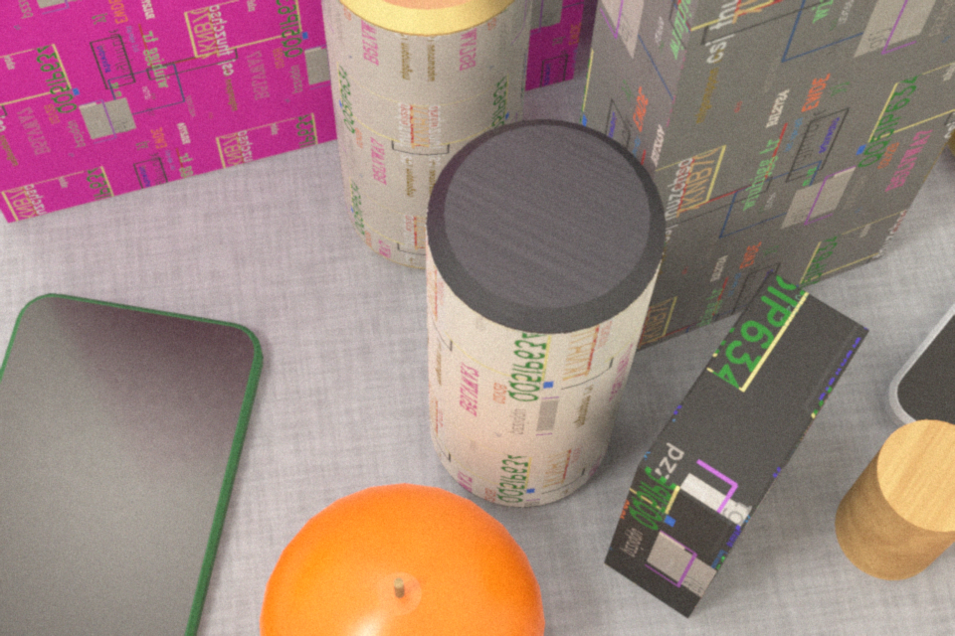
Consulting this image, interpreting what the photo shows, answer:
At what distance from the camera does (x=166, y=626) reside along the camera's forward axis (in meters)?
0.43

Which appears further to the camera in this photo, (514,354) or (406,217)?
(406,217)

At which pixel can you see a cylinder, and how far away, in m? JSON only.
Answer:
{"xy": [901, 504], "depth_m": 0.411}

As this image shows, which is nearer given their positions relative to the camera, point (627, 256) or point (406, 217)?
point (627, 256)

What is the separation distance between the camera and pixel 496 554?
15.54 inches

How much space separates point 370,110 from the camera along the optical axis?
16.13 inches

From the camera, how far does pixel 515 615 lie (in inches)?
15.36

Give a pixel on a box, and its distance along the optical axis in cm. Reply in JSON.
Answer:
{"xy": [730, 441], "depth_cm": 37.6}

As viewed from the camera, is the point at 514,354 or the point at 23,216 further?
the point at 23,216

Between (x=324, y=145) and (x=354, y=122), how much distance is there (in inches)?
3.38

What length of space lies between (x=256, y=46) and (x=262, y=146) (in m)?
0.05

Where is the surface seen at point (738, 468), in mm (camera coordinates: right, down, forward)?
(61, 35, 373)

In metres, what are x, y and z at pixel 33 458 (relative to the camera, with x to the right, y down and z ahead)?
(-0.127, 0.040, 0.454)

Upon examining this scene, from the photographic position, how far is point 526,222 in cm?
34.7

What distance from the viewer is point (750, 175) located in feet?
1.30

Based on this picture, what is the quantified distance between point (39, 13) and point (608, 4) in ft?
0.49

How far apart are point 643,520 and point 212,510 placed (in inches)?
4.94

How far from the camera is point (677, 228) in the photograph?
15.99 inches

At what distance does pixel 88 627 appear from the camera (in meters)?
0.43
